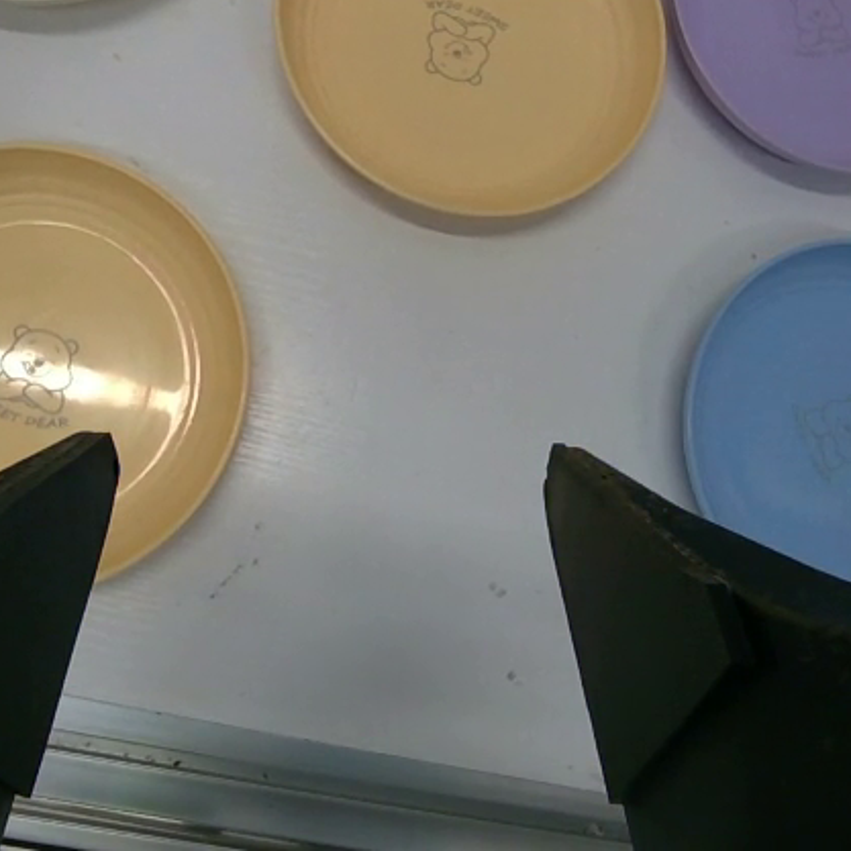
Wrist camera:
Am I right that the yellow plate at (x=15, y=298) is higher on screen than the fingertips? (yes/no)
Yes.
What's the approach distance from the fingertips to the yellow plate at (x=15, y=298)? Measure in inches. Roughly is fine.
Approx. 7 inches.
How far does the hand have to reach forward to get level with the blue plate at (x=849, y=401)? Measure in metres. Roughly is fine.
0.17 metres or so.
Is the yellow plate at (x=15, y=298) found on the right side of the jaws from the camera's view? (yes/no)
no
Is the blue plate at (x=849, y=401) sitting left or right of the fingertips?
Hmm, right.
